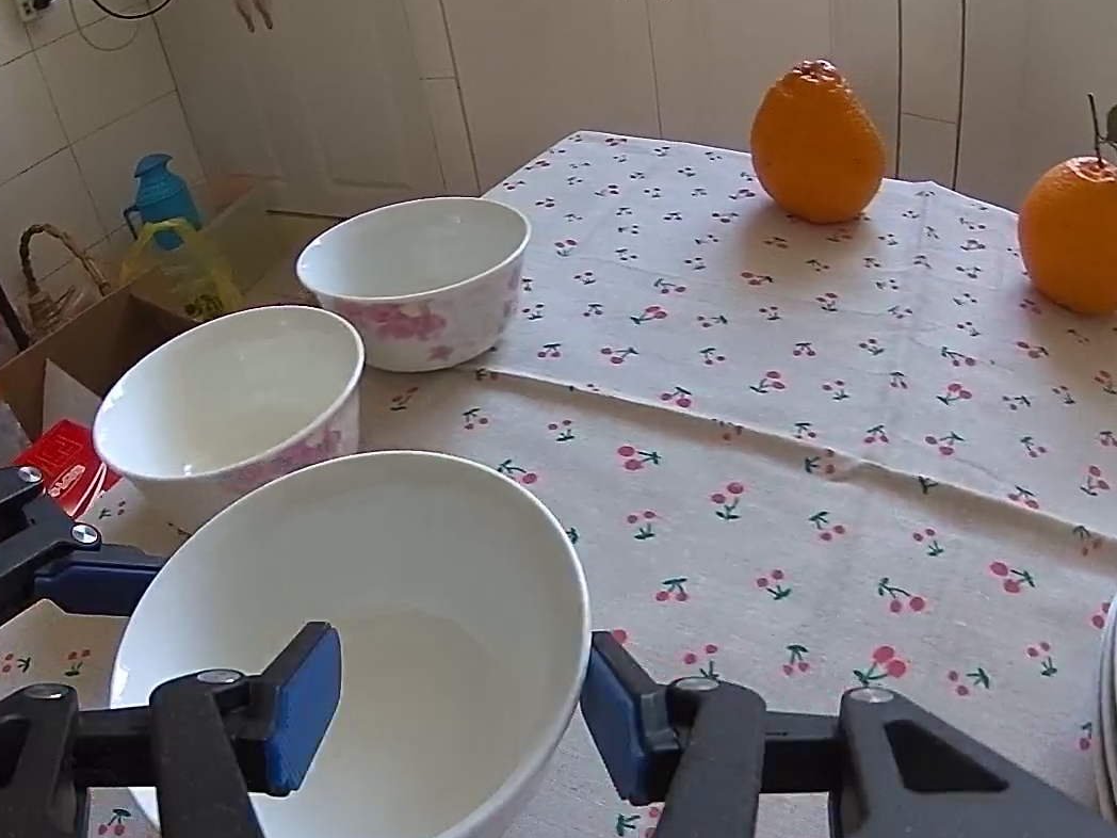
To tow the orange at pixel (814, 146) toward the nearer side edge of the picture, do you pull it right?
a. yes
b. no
a
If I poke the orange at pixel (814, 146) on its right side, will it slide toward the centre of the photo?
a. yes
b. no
a
